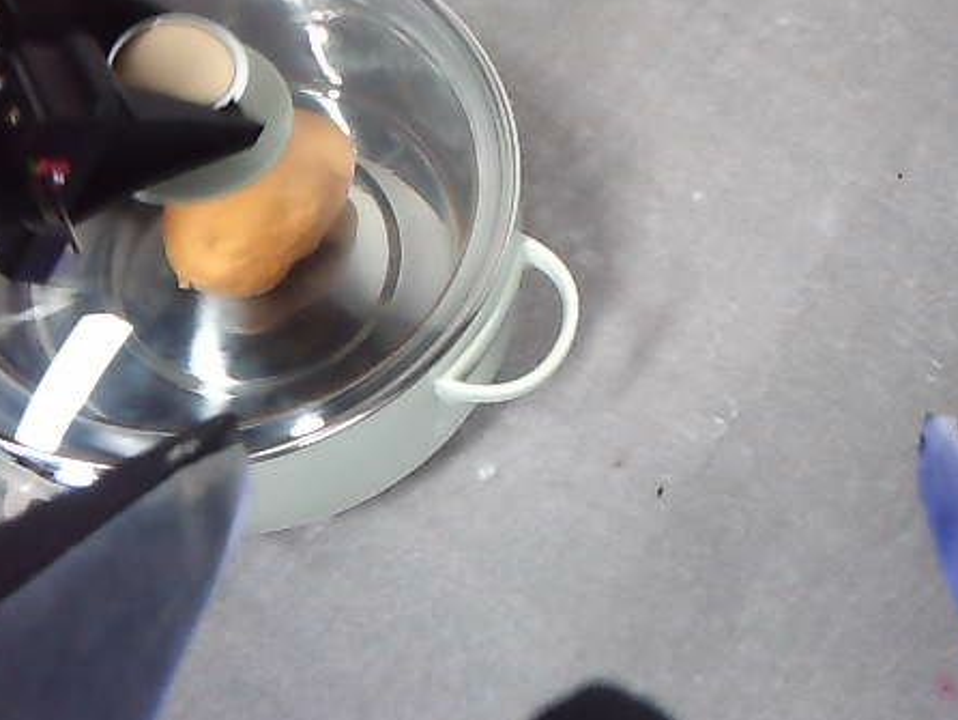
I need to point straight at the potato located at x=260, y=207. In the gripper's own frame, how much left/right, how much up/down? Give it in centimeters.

Left: 13.5 cm, down: 5.8 cm.

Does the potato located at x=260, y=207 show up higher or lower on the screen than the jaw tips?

Higher.

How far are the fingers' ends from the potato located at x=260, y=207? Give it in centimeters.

Roughly 30.8 cm.

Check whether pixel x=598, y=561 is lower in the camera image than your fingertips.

Yes.

